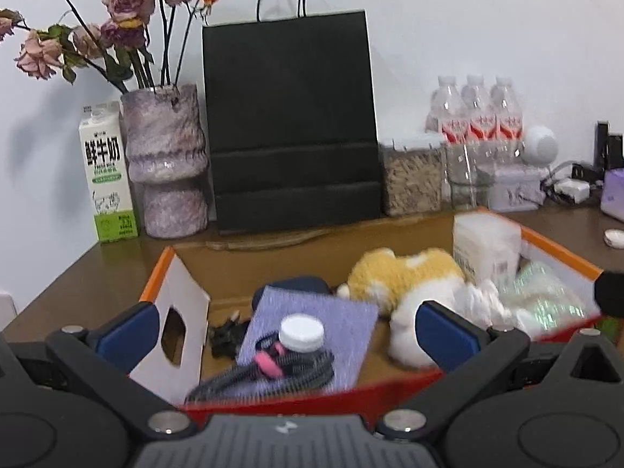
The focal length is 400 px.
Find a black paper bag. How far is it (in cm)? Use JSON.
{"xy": [286, 86], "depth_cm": 59.2}
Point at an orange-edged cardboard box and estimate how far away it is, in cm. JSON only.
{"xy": [199, 283], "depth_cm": 39.9}
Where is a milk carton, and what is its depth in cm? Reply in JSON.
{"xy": [101, 125], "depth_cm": 61.6}
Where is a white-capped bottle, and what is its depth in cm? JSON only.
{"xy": [448, 112], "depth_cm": 67.2}
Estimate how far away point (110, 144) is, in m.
0.62
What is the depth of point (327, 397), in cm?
17.1
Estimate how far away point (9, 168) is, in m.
0.73
